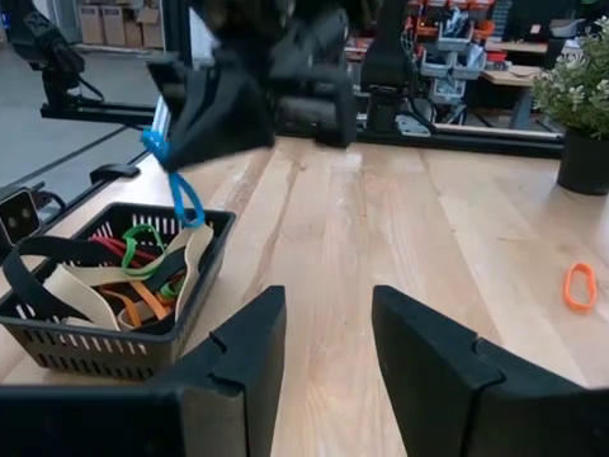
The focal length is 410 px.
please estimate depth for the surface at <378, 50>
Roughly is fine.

0.64 m

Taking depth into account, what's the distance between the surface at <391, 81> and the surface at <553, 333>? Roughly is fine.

0.47 m

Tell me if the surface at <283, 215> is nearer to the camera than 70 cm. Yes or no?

yes

